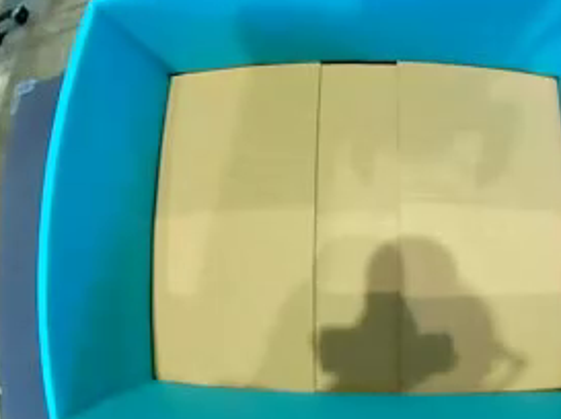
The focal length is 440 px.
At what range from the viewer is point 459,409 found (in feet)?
0.826

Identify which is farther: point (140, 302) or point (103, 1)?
point (140, 302)

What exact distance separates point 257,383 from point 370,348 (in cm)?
9.7

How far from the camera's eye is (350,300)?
0.328 metres

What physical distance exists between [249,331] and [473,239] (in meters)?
0.194

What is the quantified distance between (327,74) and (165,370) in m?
0.290

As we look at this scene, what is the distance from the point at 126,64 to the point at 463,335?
1.136 feet

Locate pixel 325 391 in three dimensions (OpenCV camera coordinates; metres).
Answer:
(0.032, 0.142, 0.318)

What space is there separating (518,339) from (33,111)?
56.6cm

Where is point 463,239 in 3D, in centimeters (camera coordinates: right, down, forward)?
(14.1, 2.1, 31.6)

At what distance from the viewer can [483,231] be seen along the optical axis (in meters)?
0.313

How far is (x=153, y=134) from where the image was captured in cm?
38.1

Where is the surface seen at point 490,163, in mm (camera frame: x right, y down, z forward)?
(165, -42, 321)

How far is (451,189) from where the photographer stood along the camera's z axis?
1.066ft

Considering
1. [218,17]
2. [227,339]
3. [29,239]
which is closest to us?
[218,17]

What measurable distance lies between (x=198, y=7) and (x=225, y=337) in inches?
10.19

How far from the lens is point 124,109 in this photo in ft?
1.094

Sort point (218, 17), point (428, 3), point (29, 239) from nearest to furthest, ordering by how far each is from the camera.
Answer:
point (428, 3) → point (218, 17) → point (29, 239)

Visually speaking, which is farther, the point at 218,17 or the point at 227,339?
the point at 227,339

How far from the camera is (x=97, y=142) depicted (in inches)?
11.83

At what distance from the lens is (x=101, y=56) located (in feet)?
0.969

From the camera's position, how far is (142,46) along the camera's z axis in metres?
0.347

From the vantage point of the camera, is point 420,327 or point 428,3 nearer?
point 428,3
